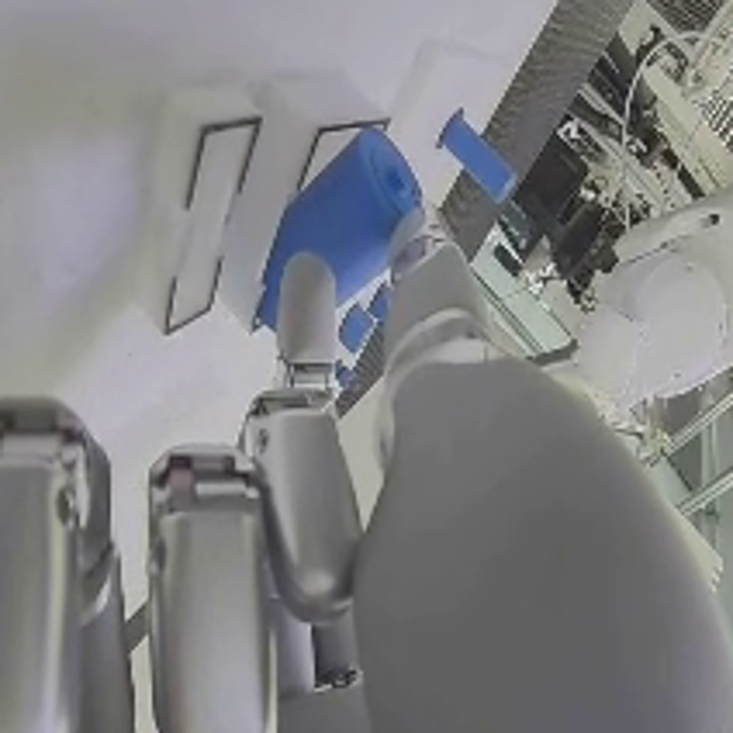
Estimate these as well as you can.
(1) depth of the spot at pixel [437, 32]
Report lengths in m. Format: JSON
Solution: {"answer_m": 0.172}
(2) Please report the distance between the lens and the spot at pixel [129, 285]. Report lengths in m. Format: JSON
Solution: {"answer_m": 0.120}
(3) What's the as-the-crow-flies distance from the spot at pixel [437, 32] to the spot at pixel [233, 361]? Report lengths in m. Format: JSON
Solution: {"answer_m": 0.143}
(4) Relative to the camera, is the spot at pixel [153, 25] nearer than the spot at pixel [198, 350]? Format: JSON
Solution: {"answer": true}
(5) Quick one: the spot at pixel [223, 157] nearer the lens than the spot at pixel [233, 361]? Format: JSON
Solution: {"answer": true}
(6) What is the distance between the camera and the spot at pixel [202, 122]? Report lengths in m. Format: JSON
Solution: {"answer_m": 0.094}
